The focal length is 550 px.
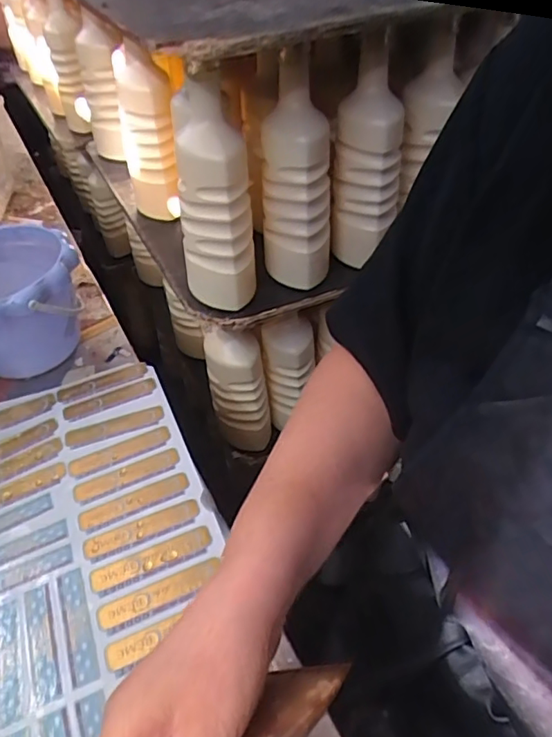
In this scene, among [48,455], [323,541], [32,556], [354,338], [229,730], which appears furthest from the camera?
[48,455]

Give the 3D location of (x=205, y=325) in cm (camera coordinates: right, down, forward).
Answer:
(-7.8, -4.7, 60.6)

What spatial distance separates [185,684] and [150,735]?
27 mm

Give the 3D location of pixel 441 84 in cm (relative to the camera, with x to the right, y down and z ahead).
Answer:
(17.6, -30.2, 58.5)

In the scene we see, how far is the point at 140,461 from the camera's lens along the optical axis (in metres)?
0.495

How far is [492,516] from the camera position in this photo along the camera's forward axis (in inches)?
9.63

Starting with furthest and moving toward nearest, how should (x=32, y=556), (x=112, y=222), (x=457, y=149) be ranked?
1. (x=112, y=222)
2. (x=32, y=556)
3. (x=457, y=149)

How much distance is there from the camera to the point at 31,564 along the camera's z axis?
42.9 centimetres

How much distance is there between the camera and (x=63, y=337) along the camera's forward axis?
1.892ft

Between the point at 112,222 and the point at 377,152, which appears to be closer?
the point at 377,152

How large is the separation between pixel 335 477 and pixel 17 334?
358mm

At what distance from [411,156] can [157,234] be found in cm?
34.0

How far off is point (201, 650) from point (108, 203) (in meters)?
1.079

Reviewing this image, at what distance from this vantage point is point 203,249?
549 millimetres

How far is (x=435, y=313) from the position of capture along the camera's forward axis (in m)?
0.290

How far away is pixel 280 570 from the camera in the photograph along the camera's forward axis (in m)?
0.279

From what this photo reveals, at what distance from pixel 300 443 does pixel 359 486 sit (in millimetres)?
52

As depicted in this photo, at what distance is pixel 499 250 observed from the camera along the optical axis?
24.5 centimetres

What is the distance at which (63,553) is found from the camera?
0.432m

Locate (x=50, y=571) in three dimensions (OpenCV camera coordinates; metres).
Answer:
(-0.173, 0.156, 0.422)

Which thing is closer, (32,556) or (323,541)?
(323,541)

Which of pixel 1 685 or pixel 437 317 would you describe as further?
pixel 1 685

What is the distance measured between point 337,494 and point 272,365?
15.66 inches
